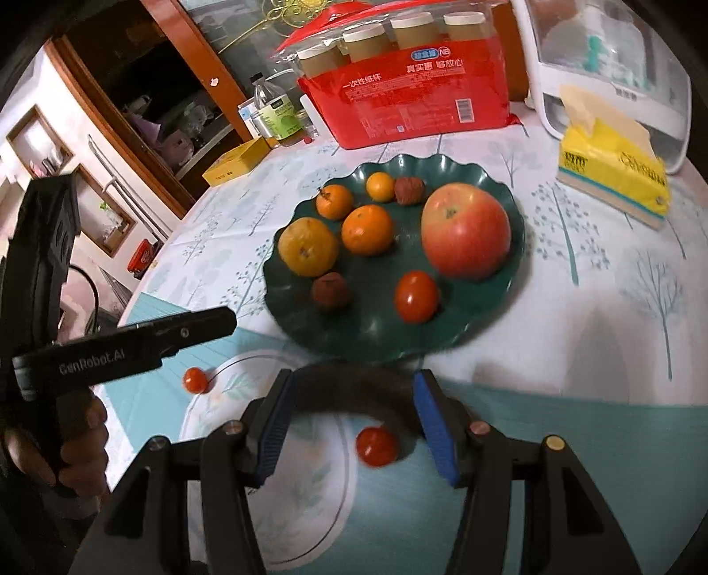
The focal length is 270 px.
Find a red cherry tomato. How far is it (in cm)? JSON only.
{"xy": [416, 295], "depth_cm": 17.2}
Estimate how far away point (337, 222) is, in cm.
28.5
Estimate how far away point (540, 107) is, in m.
0.217
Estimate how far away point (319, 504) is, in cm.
14.9
